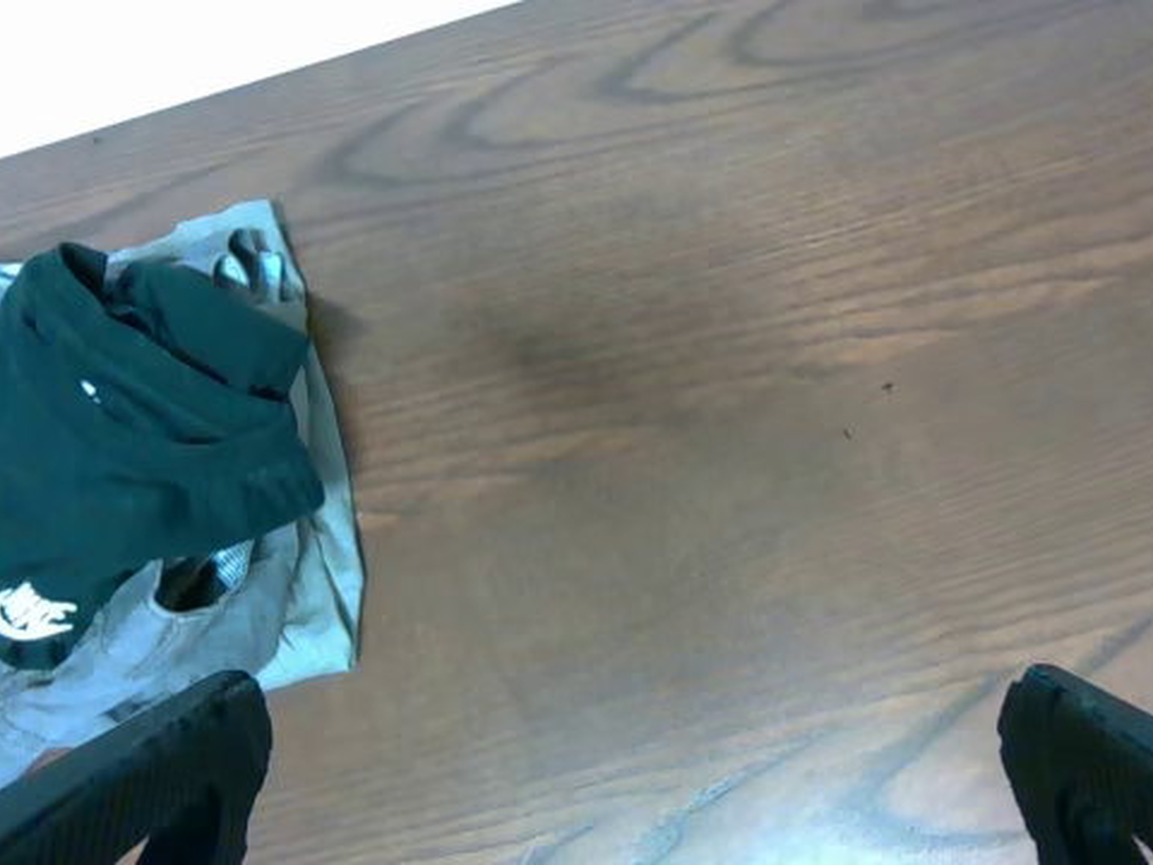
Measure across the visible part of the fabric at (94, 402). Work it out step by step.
Actual size ≈ 15.0 cm
Edge pixels: (18, 276), (186, 553)
Apparent size = √((186 − 18)² + (553 − 276)²) = 324 px
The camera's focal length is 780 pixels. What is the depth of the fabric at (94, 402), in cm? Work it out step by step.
Distance = focal length × actual size / apparent size = 780 × 15.0 / 324 = 36.1 cm
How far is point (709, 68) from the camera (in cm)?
53.4
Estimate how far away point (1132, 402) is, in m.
0.437
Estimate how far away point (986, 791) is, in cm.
37.9
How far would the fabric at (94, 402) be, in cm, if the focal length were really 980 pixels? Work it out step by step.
Distance = focal length × actual size / apparent size = 980 × 15.0 / 324 = 45.4 cm
